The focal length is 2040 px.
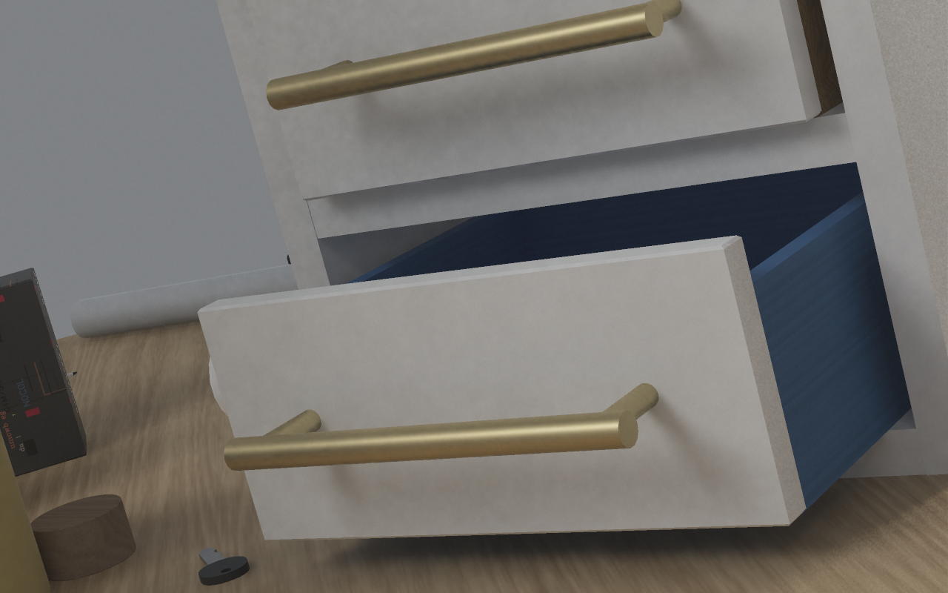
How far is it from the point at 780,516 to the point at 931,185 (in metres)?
0.12

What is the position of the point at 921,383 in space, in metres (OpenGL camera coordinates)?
(0.144, -0.028, -0.657)

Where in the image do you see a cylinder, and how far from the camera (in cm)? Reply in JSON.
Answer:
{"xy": [84, 537], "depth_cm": 79.8}

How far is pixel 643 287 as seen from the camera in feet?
1.98

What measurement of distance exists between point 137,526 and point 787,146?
13.48 inches

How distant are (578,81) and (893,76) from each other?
0.345 feet

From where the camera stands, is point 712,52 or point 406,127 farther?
point 406,127

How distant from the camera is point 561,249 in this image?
848 millimetres

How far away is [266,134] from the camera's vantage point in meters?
0.77

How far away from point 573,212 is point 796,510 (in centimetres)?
25.8

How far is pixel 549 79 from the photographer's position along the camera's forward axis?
2.241 feet

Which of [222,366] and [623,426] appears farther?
[222,366]

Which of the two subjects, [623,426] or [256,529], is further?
[256,529]

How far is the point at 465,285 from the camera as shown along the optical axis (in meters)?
0.64

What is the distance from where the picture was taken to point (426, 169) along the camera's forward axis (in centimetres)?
72.2

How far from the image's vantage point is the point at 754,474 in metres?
0.60

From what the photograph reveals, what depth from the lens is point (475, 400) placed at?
2.141 ft

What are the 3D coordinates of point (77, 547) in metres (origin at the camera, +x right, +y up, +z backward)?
(-0.155, -0.098, -0.798)
